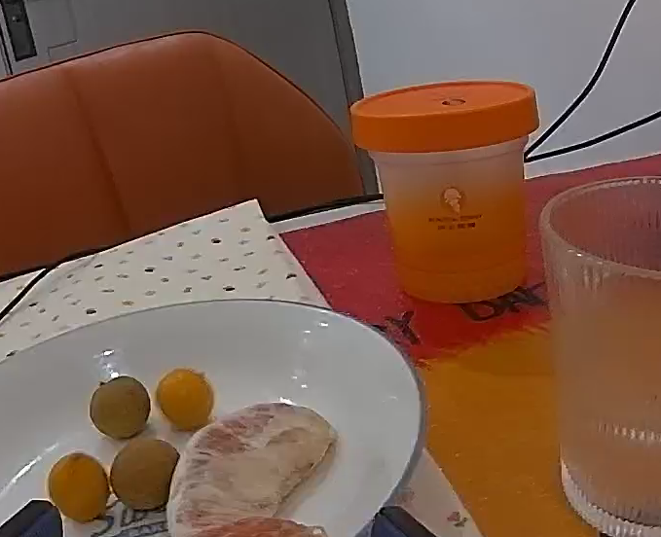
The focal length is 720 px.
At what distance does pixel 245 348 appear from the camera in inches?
12.58

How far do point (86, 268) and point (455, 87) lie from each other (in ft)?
0.99

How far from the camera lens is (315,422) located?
0.27 metres

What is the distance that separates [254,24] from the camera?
169.7 cm

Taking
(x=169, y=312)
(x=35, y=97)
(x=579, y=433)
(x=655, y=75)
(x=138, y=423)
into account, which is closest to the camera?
(x=579, y=433)

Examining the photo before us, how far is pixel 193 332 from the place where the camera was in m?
0.33

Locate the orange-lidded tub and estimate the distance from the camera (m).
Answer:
(451, 188), 0.370 m

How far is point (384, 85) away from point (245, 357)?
4.757 feet

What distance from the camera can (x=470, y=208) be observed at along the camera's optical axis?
1.229ft

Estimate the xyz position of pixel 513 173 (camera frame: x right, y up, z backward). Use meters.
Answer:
(0.098, 0.051, -0.377)

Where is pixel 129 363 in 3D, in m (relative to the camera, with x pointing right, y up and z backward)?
(-0.092, -0.043, -0.324)

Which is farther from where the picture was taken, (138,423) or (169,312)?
(169,312)

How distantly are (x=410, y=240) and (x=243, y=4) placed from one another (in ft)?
4.73

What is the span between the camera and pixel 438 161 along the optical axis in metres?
0.36

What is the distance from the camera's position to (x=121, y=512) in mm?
254

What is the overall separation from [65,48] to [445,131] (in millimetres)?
1463

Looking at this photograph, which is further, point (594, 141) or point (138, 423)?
point (594, 141)

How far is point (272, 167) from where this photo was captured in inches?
29.83
